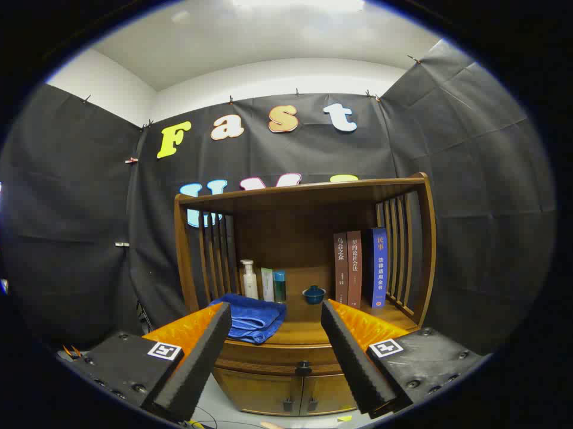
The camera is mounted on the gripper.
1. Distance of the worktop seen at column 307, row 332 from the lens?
Roughly 383 mm.
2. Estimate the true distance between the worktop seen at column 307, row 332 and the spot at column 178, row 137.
Roughly 1608 mm.
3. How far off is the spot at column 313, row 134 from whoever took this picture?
Roughly 1284 mm.
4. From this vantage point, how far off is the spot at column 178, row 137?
Roughly 1248 mm.
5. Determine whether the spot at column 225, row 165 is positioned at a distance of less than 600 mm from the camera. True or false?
False.
